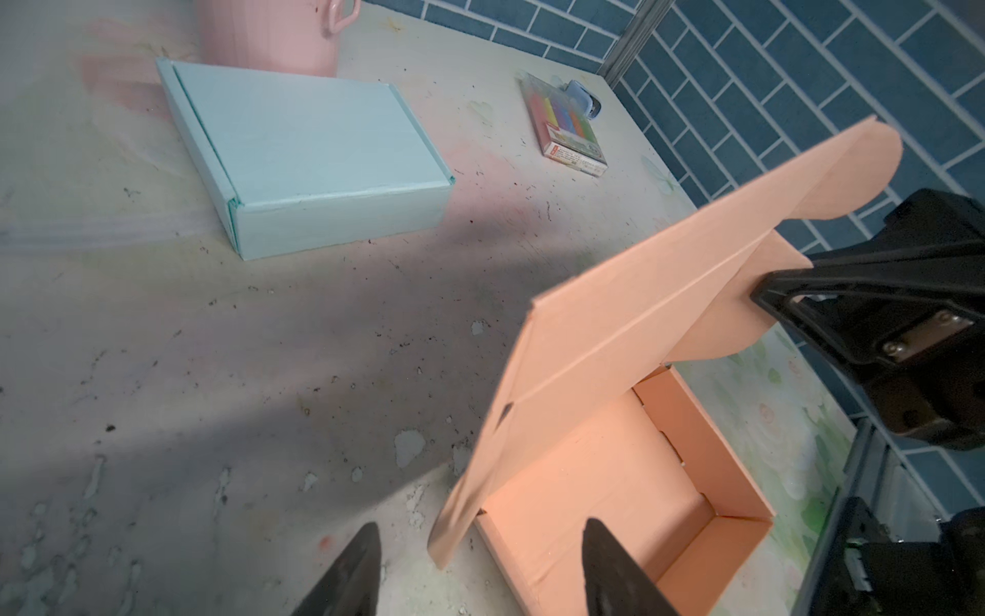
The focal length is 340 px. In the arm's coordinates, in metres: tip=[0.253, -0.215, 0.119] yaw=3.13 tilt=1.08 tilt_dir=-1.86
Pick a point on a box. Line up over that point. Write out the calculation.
Box: at (319, 163)
Where the gripper would land: (377, 550)
Gap right in the picture ≈ -0.074 m
Gap up in the picture ≈ 0.196 m
Picture right, in the arm's axes = (cos(yaw), sin(yaw)) = (cos(3.13), sin(3.13)) = (-1.000, 0.012)
Picture up, in the arm's axes = (-sin(yaw), cos(yaw)) = (-0.012, -1.000)
Move = gap right * picture right + gap up * picture up = -0.074 * (-1.000, 0.012) + 0.196 * (-0.012, -1.000) = (0.072, -0.197) m
Goal = tip + move = (0.253, -0.215) + (0.072, -0.197) = (0.325, -0.412) m
Distance to move = sqrt(0.072^2 + (-0.197)^2) = 0.210 m
Lined up before moving (within 0.02 m)? 0.210 >= 0.02, so no
